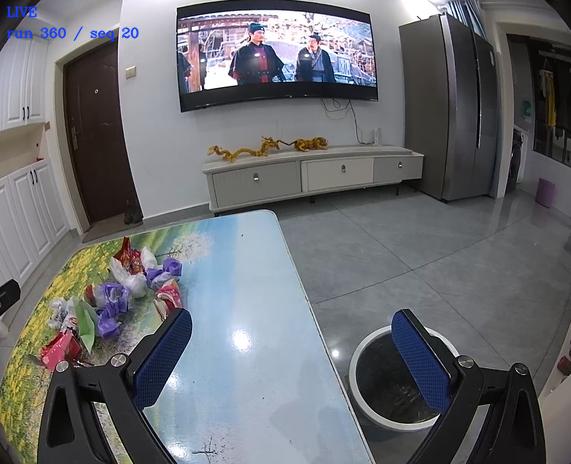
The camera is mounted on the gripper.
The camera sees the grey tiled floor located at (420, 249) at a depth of 1.14m.
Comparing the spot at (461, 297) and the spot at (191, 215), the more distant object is the spot at (191, 215).
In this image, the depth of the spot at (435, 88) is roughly 1.39m.
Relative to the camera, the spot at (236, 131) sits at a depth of 1.58m.
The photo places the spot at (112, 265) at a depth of 0.30m.
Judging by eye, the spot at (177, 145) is 1.50m from the camera.
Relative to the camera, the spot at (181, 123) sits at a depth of 1.44m.
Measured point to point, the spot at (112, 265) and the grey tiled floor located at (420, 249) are 1.32m apart.
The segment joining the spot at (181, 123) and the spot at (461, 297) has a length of 1.95m.
